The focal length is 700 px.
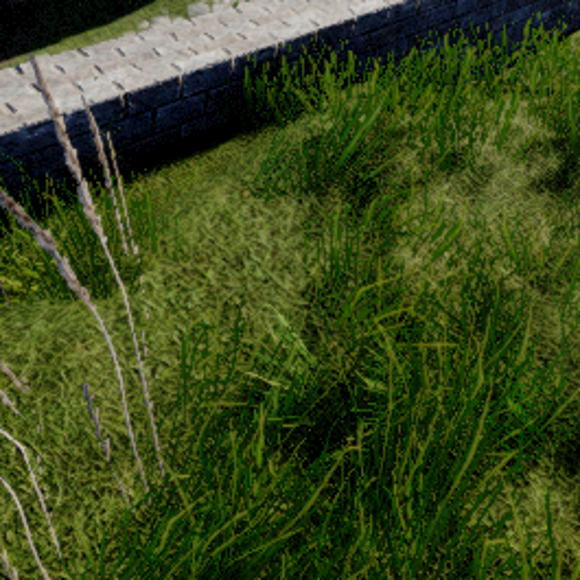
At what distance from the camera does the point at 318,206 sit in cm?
343

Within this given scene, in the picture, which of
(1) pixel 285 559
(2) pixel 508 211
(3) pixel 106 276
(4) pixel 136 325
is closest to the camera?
(1) pixel 285 559

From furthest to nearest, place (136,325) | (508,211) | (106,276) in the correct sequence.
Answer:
(508,211) → (106,276) → (136,325)

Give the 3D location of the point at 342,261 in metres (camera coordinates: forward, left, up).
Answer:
(3.24, -0.26, 0.15)

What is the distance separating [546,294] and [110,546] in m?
2.11

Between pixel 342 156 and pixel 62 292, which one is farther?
pixel 342 156

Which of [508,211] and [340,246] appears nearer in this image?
[340,246]

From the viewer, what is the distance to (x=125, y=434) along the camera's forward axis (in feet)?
8.63

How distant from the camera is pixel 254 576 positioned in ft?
7.44

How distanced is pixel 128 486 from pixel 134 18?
38.2 feet

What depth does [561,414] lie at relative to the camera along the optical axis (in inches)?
112

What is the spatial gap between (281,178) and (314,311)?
853 millimetres

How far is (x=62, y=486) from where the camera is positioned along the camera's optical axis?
2.49 m

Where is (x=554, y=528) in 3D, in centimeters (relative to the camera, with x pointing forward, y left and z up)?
(252, -93, -80)

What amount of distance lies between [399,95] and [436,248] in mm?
980

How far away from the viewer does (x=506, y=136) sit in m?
4.03

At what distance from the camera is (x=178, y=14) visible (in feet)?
41.3

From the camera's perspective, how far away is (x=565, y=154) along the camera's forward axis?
12.6ft

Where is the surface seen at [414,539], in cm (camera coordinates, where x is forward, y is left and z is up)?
(249, -44, -81)

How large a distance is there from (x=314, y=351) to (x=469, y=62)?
2380 millimetres

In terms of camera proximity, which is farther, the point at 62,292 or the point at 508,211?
the point at 508,211

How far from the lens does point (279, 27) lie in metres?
4.52

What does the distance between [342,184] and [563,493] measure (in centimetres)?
175
